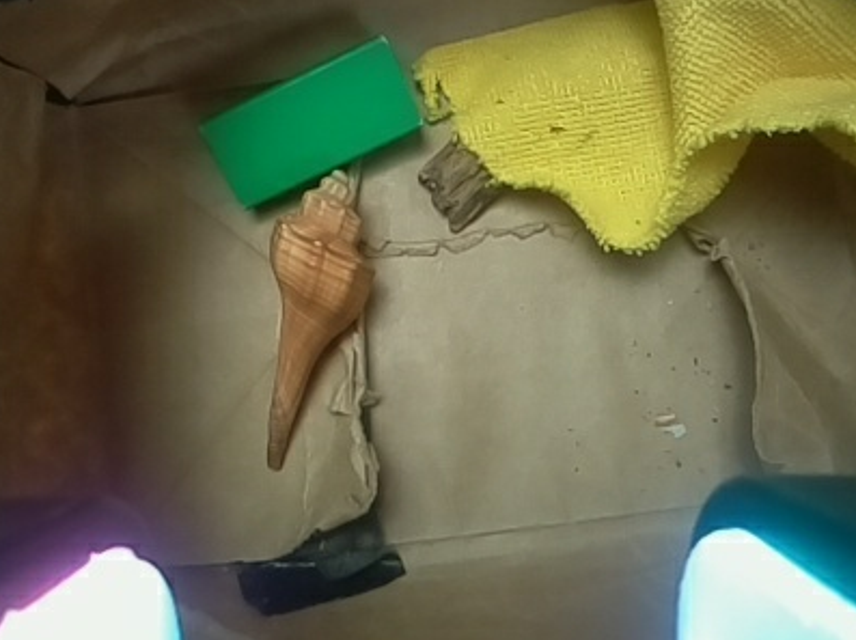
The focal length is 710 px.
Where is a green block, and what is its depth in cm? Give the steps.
Position in the image: (311, 119)
Opposite edges: (221, 167), (410, 78)
Size in pixels = sqrt((410 - 221)^2 + (167 - 78)^2) = 209 px
True size ≈ 6.2 cm
Distance = focal length * true size / size in pixels = 710 * 6.2 / 209 = 21.1 cm
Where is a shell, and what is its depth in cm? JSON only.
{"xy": [320, 309], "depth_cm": 19.5}
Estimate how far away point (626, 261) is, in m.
0.22
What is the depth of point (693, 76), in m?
0.18
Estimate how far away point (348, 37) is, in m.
0.23
